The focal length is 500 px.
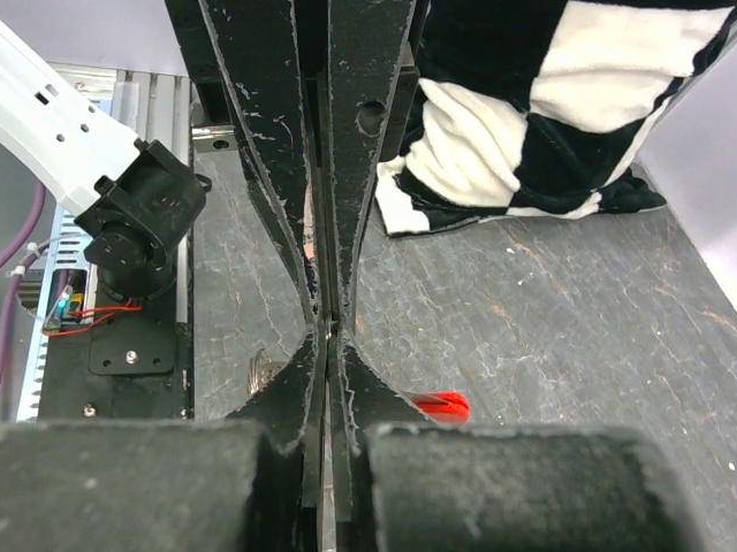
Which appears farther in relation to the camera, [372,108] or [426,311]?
[426,311]

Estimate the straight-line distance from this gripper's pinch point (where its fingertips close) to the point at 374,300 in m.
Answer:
0.38

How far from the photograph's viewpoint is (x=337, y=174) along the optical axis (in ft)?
0.45

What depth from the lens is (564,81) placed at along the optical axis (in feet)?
1.61

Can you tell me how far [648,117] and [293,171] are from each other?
0.57 m

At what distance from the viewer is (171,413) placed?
404 millimetres

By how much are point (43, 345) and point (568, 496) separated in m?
0.47

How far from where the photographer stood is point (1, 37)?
0.29 metres

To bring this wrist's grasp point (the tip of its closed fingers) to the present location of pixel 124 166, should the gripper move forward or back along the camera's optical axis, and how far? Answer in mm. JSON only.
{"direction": "forward", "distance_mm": 193}

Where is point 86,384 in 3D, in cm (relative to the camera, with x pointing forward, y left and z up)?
(39.2, 23.2, -8.9)

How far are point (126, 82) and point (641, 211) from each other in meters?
0.73

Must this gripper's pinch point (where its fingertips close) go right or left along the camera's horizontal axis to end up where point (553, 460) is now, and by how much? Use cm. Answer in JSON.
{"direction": "right", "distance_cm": 2.4}

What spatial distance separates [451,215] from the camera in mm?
613

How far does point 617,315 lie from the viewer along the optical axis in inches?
24.62

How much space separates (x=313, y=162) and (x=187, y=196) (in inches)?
10.54

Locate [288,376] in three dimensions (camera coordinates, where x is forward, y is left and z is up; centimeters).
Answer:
(9.8, 1.6, -2.0)

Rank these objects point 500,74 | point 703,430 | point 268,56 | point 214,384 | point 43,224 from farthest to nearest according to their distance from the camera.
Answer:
point 703,430 → point 500,74 → point 43,224 → point 214,384 → point 268,56

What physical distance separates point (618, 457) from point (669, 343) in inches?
27.16

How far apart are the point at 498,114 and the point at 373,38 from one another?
1.502 feet

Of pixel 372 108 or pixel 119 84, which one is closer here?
pixel 372 108

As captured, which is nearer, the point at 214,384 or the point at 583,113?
the point at 214,384

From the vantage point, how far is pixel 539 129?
0.54 metres

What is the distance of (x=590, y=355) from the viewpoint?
0.58m

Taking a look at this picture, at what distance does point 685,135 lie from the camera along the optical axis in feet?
2.59

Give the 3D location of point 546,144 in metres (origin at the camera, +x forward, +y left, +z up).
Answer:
(0.552, -0.191, 0.143)

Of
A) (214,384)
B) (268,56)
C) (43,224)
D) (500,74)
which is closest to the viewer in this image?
(268,56)

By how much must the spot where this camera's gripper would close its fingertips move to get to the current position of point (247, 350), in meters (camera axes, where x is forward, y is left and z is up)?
(0.307, 0.101, -0.052)
